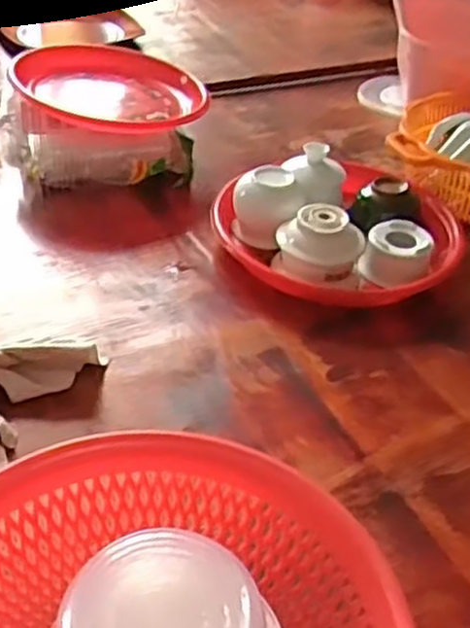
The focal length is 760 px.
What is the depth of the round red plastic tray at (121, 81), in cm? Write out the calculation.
Opposite edges: (7, 70), (209, 106)
Real size ~ 24.0 cm
Size in the image = sqrt((209 - 7)**2 + (106 - 70)**2) = 205 px
Distance from the camera = focal length * real size / size in the image = 760 * 24.0 / 205 = 89.0 cm
